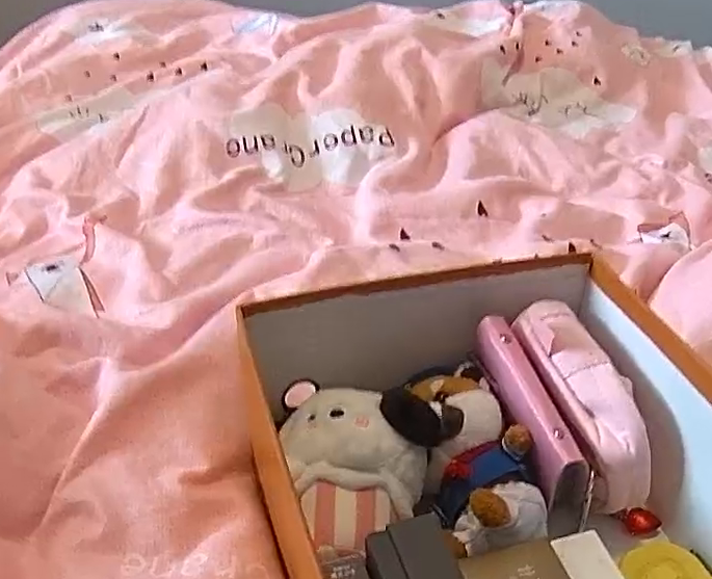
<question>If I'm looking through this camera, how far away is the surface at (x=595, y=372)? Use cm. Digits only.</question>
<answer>40.0</answer>
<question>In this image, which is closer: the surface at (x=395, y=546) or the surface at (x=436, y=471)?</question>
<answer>surface at (x=395, y=546)</answer>
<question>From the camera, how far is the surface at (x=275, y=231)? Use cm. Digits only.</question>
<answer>62.2</answer>
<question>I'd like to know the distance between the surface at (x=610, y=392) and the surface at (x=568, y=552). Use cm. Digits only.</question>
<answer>8.8</answer>
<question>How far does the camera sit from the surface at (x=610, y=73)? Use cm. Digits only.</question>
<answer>102.2</answer>
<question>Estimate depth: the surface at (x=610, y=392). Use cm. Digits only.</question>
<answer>39.0</answer>
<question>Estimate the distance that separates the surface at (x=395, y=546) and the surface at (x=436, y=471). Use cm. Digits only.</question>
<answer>9.1</answer>
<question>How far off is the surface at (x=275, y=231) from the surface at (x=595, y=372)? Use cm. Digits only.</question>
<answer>30.7</answer>
